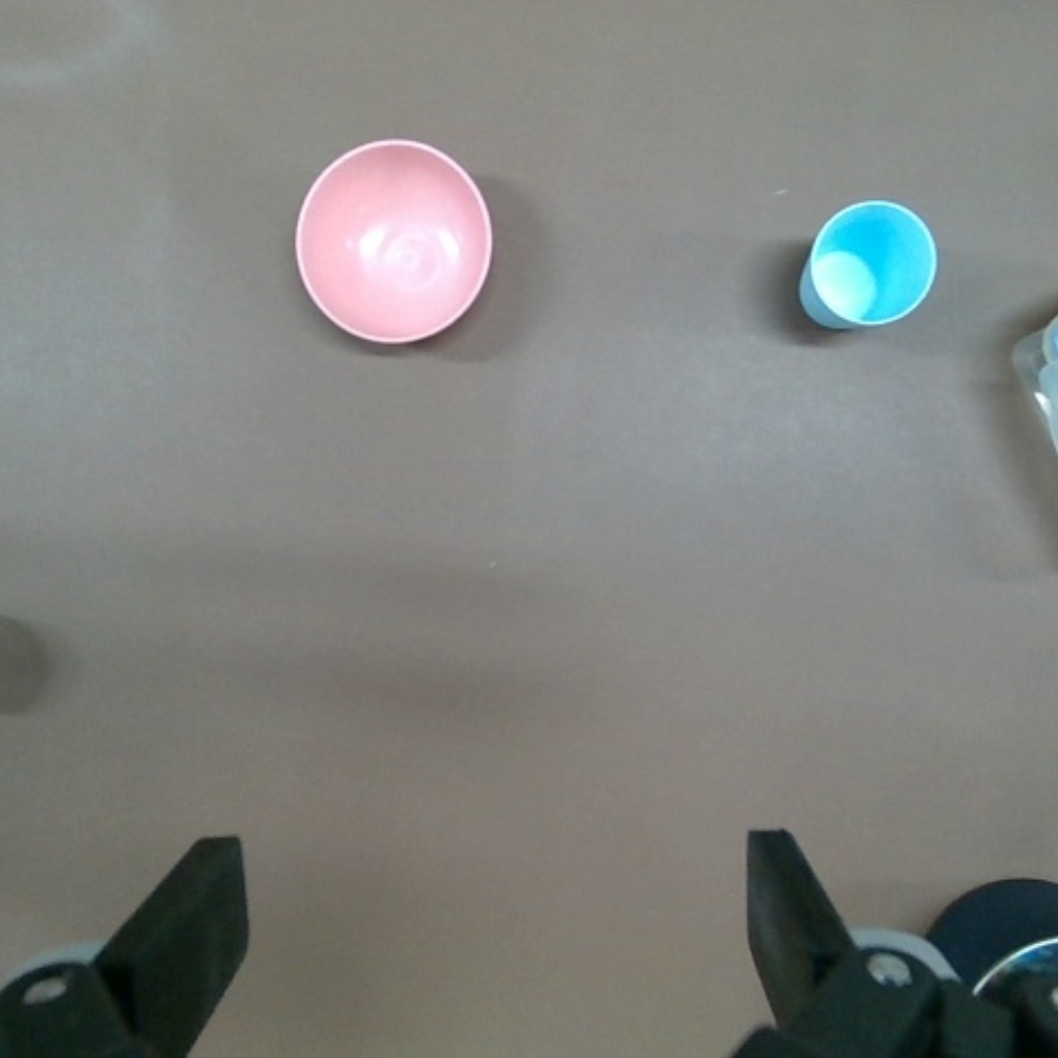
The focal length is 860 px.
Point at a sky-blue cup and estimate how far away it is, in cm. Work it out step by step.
Position in the image: (871, 265)
Opposite edges: (868, 201), (868, 325)
Size in pixels = 325 - 201 = 124 px
True size ≈ 8.4 cm
Depth = focal length * true size / size in pixels = 860 * 8.4 / 124 = 58.3 cm
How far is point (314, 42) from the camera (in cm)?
60.7
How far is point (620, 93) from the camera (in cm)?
59.8
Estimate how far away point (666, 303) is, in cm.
60.9
